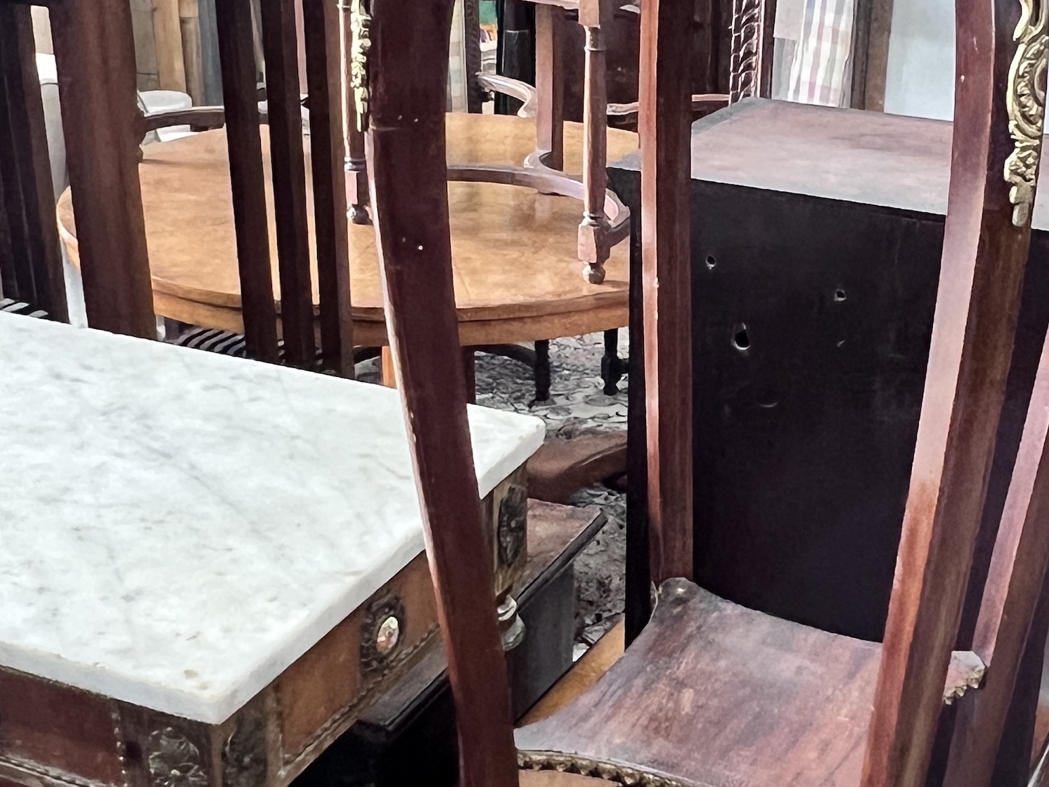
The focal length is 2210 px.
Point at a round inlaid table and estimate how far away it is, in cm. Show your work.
Location: (486, 243)
Opposite edges: (61, 220), (628, 258)
Span in pixels = √((628 − 61)² + (258 − 220)²) = 568 px
Physical span ≈ 98.0 cm
Distance = focal length × physical span ÷ span in pixels = 2210 × 98.0 ÷ 568 = 381.3 cm
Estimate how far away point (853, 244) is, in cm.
203.1
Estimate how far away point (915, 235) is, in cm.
200.1
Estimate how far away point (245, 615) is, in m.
1.726
